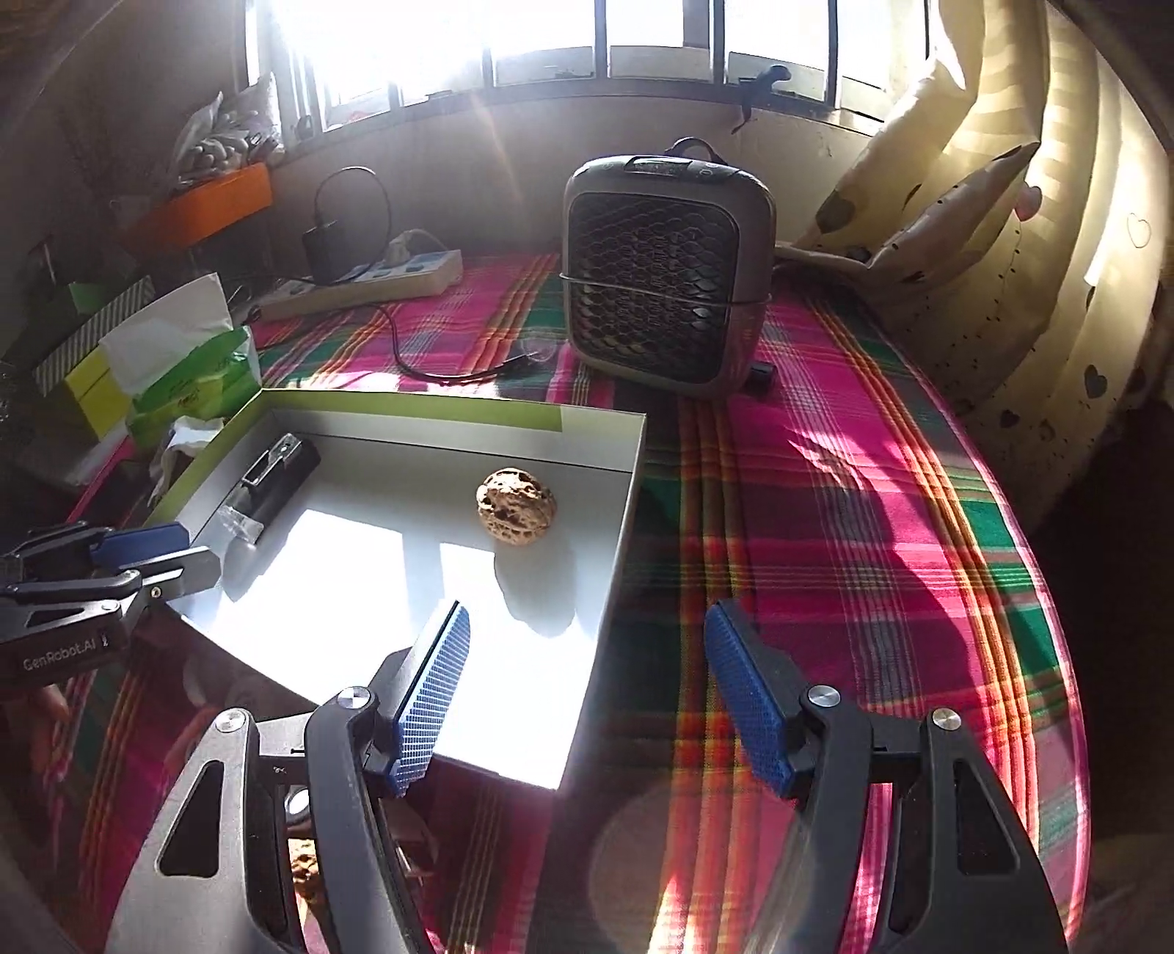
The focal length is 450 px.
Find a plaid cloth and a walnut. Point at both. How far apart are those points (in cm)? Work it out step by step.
Plaid cloth: pixel (843, 529), depth ≈ 18.9 cm
Walnut: pixel (515, 505), depth ≈ 17.1 cm
Gap across the image ≈ 15.0 cm
Depth gap = 18.9 - 17.1 = 1.8 cm
Total distance = √(gap across the image² + depth gap²) = √(15.0² + 1.8²) = 15.1 cm
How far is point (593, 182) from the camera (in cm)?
19.4
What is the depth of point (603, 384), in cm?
26.7
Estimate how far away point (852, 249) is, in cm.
36.9
